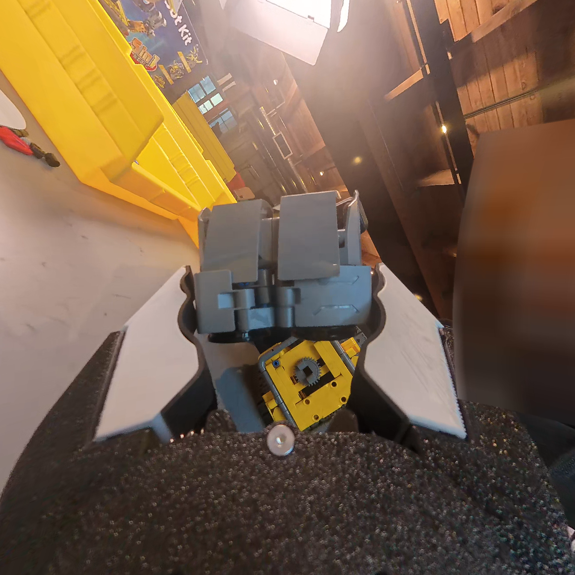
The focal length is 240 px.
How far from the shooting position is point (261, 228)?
0.107 metres

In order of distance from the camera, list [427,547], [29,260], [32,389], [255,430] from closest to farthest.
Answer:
[427,547] < [32,389] < [29,260] < [255,430]

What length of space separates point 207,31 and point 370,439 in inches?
30.07

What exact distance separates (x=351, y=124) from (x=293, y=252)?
4.362 m

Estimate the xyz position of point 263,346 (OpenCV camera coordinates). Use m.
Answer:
(-0.041, 0.100, 0.408)

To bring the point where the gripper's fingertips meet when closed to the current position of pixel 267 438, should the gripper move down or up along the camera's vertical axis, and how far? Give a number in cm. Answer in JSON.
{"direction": "down", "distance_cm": 4.7}

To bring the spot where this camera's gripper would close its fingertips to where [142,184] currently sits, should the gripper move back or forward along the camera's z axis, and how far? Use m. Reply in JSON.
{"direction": "forward", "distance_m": 0.097}

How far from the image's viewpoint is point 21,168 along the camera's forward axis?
17.2 cm

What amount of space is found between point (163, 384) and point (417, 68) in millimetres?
4174

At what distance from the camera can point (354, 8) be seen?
283.4 cm

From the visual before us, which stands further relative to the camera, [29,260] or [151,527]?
[29,260]

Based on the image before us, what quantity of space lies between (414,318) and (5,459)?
155mm

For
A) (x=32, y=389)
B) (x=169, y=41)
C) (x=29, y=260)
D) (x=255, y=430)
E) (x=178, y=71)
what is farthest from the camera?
(x=178, y=71)

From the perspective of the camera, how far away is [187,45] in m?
0.490

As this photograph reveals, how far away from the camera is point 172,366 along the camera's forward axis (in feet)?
0.238

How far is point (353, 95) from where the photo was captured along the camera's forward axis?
347.0 centimetres

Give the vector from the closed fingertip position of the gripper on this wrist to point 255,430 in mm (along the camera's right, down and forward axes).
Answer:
(-34, 162, 96)

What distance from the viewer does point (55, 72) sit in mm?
214

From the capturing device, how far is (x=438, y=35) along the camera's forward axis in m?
2.168

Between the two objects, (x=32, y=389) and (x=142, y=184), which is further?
(x=142, y=184)

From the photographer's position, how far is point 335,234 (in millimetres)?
100

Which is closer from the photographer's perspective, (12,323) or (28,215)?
(12,323)

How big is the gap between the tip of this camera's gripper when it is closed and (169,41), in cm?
60.5

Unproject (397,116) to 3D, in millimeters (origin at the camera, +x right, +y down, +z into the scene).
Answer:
(1572, -2441, 3447)

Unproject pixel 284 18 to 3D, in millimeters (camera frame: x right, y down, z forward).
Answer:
(-5, -568, 510)

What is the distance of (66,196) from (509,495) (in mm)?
295

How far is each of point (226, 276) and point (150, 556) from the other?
78 millimetres
